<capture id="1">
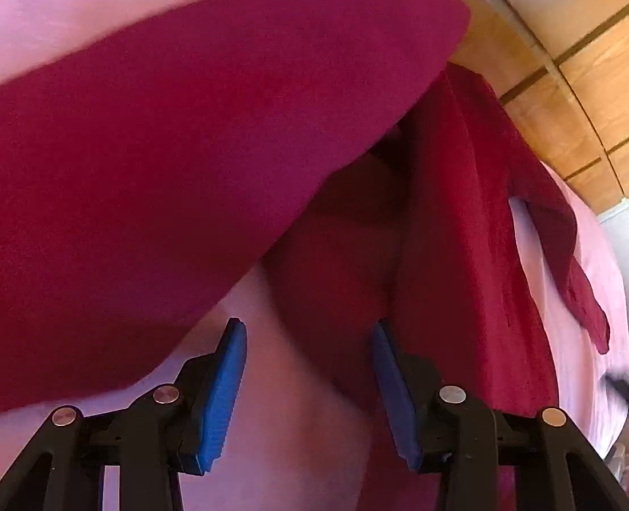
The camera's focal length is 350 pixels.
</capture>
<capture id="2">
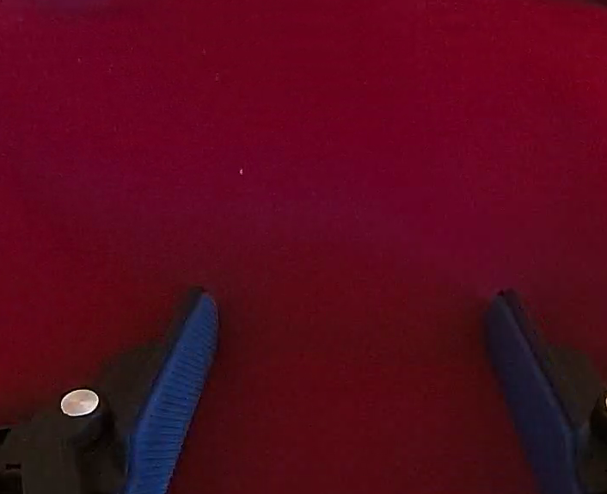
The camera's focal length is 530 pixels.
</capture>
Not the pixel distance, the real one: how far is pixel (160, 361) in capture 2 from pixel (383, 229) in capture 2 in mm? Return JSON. {"answer_mm": 68}
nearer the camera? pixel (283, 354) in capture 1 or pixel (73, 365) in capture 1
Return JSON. {"answer": "pixel (73, 365) in capture 1"}
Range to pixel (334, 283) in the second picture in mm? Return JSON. {"answer_mm": 127}
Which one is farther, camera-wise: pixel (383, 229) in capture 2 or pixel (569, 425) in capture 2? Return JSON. {"answer": "pixel (383, 229) in capture 2"}
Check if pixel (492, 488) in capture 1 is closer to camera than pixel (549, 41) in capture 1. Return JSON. {"answer": true}
